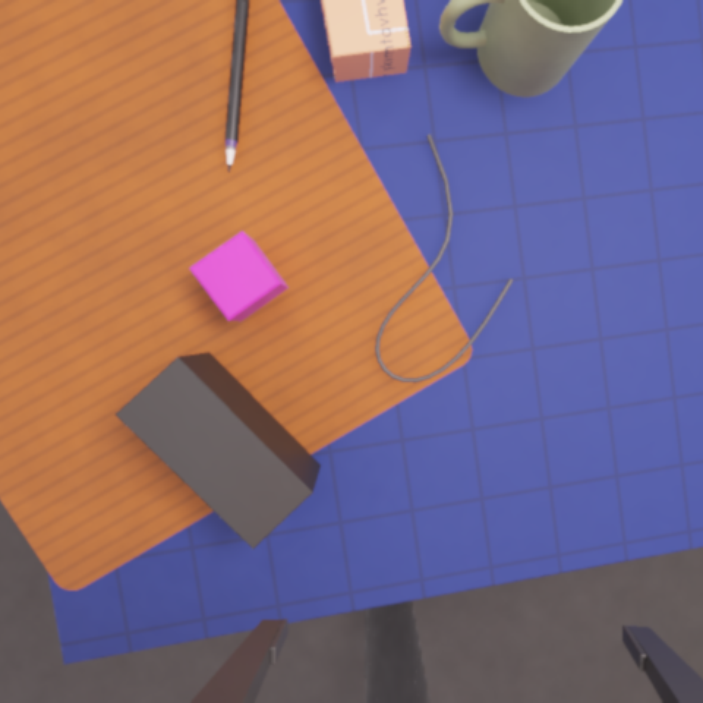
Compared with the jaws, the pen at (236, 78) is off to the left.
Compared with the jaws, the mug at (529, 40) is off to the right.
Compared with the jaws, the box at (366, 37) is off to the left.
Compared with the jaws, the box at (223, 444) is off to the left.
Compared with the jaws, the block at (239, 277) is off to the left.
